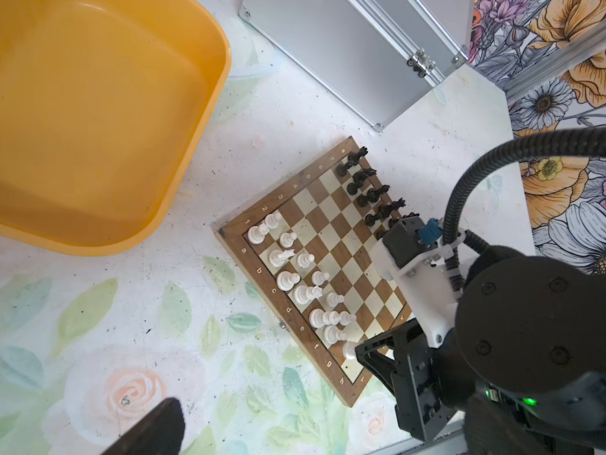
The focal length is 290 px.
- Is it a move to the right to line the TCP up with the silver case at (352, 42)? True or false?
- true
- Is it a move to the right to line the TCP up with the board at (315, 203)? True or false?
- false
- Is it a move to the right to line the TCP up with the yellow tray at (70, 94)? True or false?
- false
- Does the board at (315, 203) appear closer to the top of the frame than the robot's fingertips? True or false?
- true
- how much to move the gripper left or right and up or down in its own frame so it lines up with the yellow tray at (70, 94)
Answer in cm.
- 22.5 cm to the left / 8.7 cm up
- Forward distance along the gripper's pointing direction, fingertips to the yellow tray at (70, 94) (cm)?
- 23.1 cm
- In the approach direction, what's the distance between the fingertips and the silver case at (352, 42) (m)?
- 0.374 m
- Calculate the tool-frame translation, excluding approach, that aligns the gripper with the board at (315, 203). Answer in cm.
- 1.0 cm to the left / 2.8 cm down
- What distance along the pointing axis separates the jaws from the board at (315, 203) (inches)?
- 11.3 in
